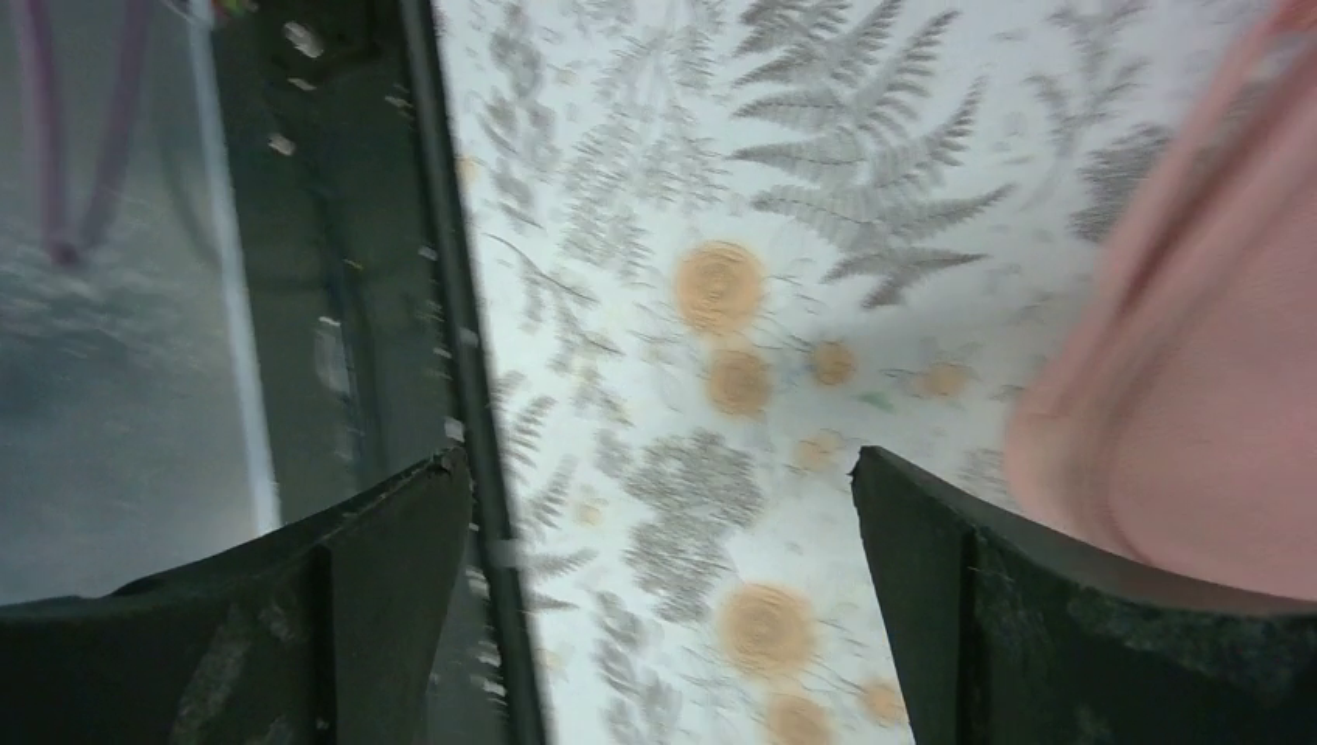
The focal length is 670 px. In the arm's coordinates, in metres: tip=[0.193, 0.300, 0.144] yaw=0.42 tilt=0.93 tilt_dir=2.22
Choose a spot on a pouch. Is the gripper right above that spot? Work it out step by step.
Pouch: at (1196, 373)
Where the gripper would land: (761, 428)
Gap right in the image ≈ 0.155 m
Gap up in the image ≈ 0.022 m
Image right, in the arm's axes = (cos(yaw), sin(yaw)) = (cos(0.42), sin(0.42)) = (0.913, 0.408)
Image up, in the arm's axes = (-sin(yaw), cos(yaw)) = (-0.408, 0.913)
Move = gap right × image right + gap up × image up = 0.155 × (0.913, 0.408) + 0.022 × (-0.408, 0.913) = (0.133, 0.083) m
New position = tip + move = (0.193, 0.300) + (0.133, 0.083) = (0.326, 0.383) m
Distance to move = √(0.133² + 0.083²) = 0.157 m
Lined up (within 0.02 m)? 0.157 ≥ 0.02, so no
